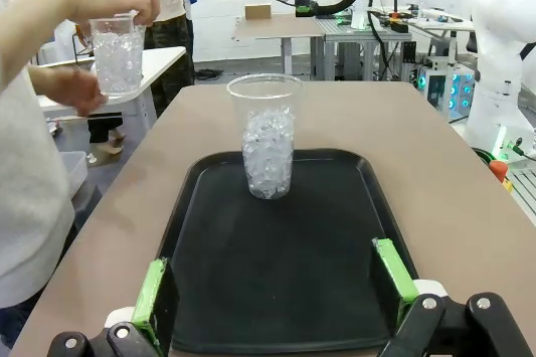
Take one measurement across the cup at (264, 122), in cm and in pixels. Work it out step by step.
Actual span: about 16.0 cm
Opposite edges: (264, 74), (264, 198)
Apparent span = 198 - 74 = 124 px
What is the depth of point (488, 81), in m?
0.702
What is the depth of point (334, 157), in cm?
55.6
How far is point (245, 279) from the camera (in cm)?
35.6
